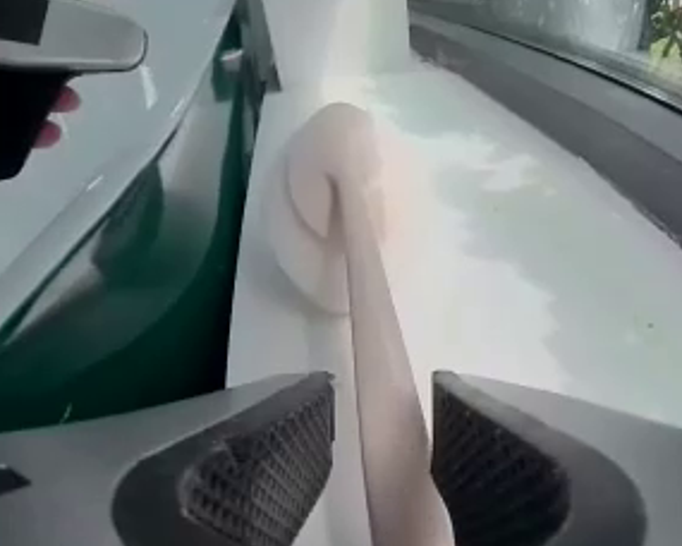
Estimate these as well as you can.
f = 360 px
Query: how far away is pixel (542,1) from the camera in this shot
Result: 19.5 inches
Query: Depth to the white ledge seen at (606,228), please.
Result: 8.2 inches
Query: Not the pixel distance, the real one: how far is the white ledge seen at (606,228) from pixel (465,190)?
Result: 4.2 inches
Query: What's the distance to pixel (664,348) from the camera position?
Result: 5.8 inches
